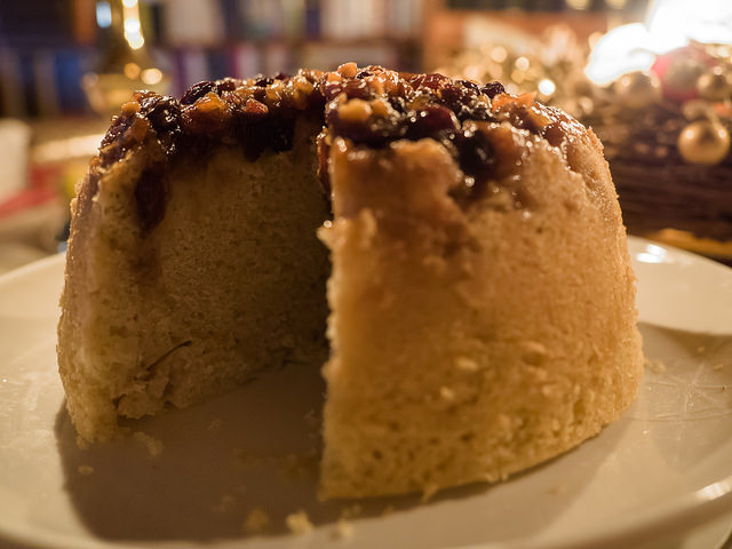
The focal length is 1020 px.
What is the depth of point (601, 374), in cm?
23.8
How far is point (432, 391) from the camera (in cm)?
21.6
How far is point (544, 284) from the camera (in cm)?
22.5
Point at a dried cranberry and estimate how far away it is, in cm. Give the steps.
Position in the image: (476, 156)
Edges: (469, 133), (484, 181)
Size in pixels = √((484 − 469)² + (181 − 133)²) = 50 px
Physical size ≈ 1.1 cm
Distance from the camera = focal length × physical size ÷ size in pixels = 1020 × 1.1 ÷ 50 = 22.4 cm
